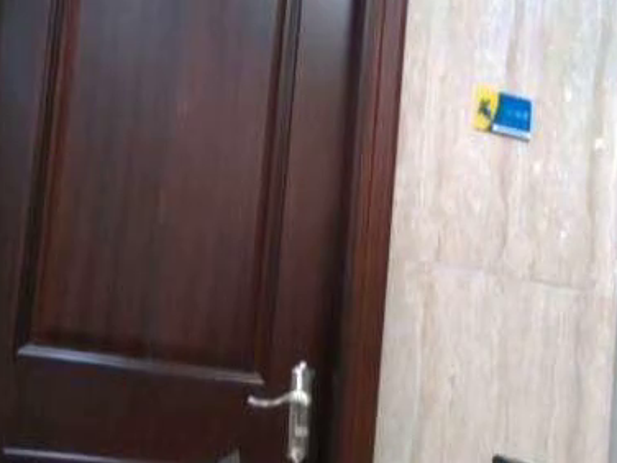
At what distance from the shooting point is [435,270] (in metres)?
0.990

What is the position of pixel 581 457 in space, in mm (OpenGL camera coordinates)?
(545, -336, -1000)

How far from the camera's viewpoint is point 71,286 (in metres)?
0.981

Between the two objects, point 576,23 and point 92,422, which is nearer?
point 92,422

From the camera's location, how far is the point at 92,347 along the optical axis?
97.4 cm

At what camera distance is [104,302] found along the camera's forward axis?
0.985 meters

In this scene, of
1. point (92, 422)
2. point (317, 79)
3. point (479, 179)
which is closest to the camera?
point (92, 422)

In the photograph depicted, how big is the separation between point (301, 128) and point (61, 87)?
1.455 feet

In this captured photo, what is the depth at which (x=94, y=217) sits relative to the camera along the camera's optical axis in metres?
1.002

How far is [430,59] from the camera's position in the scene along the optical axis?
40.85 inches

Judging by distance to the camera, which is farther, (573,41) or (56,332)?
(573,41)

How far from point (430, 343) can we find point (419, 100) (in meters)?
0.347

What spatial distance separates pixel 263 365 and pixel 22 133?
53.5 cm

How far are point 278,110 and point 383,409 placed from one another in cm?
48.3

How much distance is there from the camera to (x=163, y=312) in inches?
39.34

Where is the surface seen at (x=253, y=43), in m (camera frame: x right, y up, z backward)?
(-0.107, 0.276, -1.086)

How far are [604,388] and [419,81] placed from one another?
595mm

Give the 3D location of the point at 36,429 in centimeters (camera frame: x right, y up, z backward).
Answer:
(-47.7, -26.2, -94.2)

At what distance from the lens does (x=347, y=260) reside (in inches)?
38.48

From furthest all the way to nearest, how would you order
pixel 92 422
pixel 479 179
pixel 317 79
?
pixel 317 79
pixel 479 179
pixel 92 422

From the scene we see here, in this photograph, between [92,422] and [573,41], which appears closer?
[92,422]

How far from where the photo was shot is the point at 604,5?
1117mm

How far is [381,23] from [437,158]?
21.4 cm
